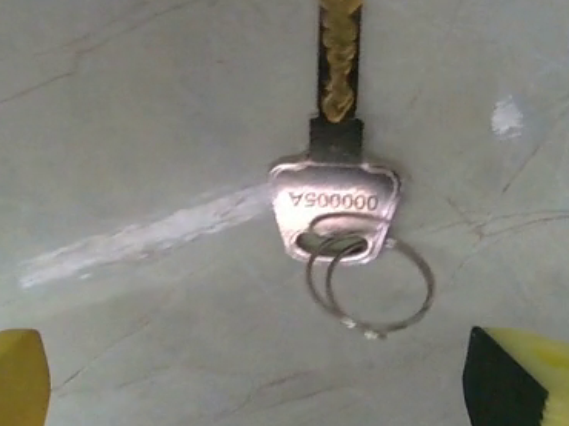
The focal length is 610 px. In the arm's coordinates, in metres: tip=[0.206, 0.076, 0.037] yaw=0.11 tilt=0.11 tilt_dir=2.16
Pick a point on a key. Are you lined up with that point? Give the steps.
Key: at (334, 174)
Going straight down, the gripper lands at: (262, 257)
Error right in the image ≈ 0.013 m
Error up in the image ≈ 0.019 m
Image right, in the arm's axes = (cos(yaw), sin(yaw)) = (cos(0.11), sin(0.11)) = (0.994, 0.110)
Image up, in the arm's axes = (-sin(yaw), cos(yaw)) = (-0.110, 0.994)
Move = error right × image right + error up × image up = 0.013 × (0.994, 0.110) + 0.019 × (-0.110, 0.994) = (0.011, 0.020) m
Goal = tip + move = (0.206, 0.076) + (0.011, 0.020) = (0.217, 0.096) m
Length of the move = √(0.011² + 0.020²) = 0.023 m
Lined up (within 0.02 m)? 0.023 ≥ 0.02, so no
